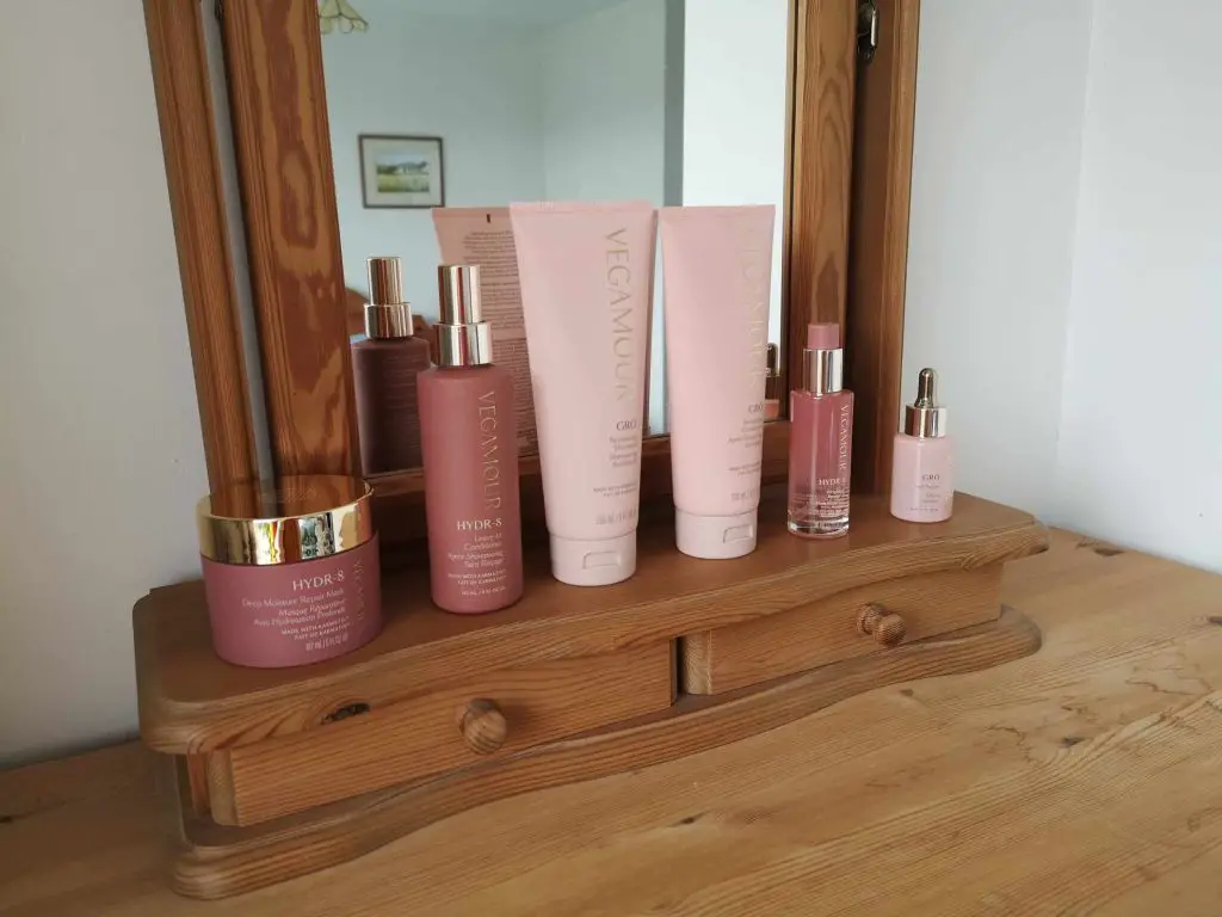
How long is the gold lid at 285,519 at its longest point? Answer in cm. Round it. 8
What's the depth of the pink tube with white cap at 715,369 in this frame? Answer in cm. Round it. 71
Quick question, how long is the pink serum bottle at 470,459? Answer in cm. Round it. 17
Please estimate the real-world length of the squeeze tube cap at 594,560, taking its longest visible dimension. Answer in cm. Round it. 5
Please, the length of the pink tube with white cap at 715,369? Answer in cm. Round it. 19
